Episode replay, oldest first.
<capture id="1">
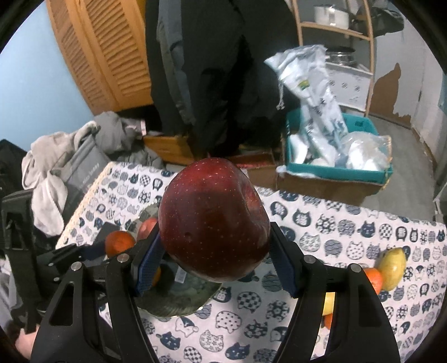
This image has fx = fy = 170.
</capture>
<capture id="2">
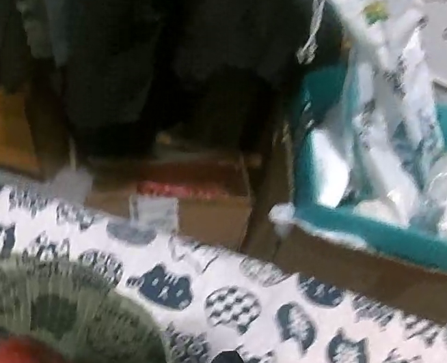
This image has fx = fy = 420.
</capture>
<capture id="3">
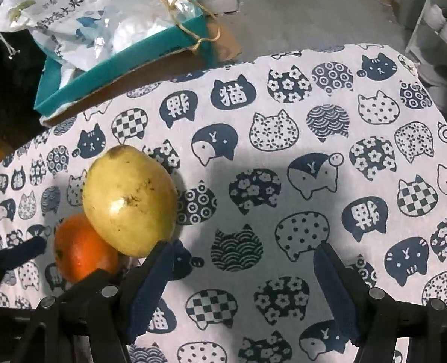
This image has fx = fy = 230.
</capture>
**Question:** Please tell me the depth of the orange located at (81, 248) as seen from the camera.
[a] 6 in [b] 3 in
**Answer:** [a]

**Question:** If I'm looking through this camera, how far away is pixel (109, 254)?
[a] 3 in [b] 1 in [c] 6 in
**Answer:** [c]

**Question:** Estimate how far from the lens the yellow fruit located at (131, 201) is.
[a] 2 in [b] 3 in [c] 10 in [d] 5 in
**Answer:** [d]

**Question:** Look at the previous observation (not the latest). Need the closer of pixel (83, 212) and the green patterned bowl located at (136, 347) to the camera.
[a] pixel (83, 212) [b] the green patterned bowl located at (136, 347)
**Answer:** [b]

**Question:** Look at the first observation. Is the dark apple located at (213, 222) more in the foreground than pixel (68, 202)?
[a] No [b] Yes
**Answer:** [b]

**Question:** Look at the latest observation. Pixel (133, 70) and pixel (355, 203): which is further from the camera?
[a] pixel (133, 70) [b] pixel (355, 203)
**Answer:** [a]

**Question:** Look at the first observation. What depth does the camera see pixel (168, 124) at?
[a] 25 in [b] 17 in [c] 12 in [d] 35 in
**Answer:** [a]

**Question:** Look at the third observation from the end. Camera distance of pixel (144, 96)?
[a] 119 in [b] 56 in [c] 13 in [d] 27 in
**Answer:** [d]

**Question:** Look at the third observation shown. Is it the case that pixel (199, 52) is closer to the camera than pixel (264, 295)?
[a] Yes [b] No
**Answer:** [b]

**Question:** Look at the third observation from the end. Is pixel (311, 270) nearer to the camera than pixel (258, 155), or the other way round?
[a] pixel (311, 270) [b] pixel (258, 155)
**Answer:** [a]

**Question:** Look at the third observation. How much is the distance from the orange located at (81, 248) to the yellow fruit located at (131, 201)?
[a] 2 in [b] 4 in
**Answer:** [a]

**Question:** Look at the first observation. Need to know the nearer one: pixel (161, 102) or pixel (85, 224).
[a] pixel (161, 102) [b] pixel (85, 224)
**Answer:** [b]

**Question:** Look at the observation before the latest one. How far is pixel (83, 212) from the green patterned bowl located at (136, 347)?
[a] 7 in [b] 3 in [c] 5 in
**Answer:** [c]

